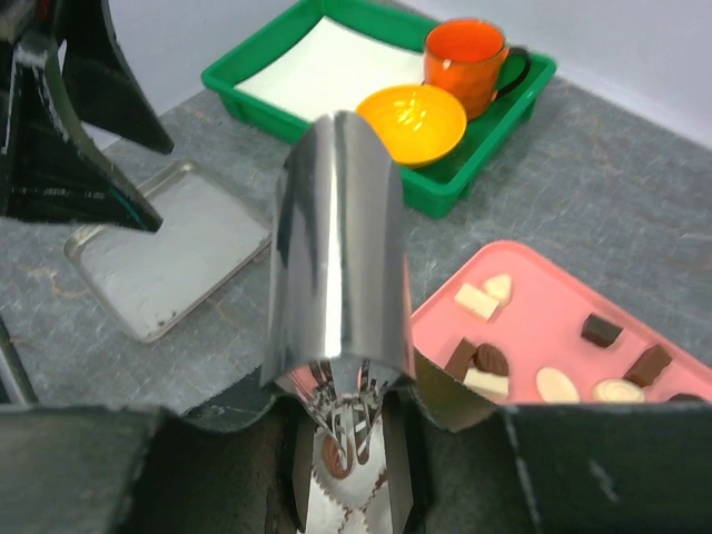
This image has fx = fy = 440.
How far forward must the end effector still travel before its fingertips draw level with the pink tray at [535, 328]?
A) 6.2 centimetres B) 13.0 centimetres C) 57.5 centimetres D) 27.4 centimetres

B

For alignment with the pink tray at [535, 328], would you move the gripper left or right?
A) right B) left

A

